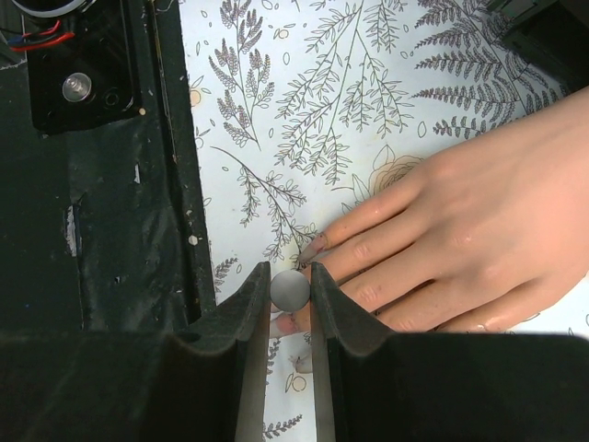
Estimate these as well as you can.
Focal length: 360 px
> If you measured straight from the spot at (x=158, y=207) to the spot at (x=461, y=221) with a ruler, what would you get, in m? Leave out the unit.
0.165
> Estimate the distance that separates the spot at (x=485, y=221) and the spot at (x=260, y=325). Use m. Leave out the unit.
0.117
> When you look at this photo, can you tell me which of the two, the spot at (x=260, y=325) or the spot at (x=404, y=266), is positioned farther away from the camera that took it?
spot at (x=404, y=266)
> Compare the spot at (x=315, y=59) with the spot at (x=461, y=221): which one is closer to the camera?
spot at (x=461, y=221)
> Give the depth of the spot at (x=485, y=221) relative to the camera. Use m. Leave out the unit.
0.155
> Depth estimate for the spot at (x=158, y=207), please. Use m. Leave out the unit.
0.215
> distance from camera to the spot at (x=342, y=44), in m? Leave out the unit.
0.211
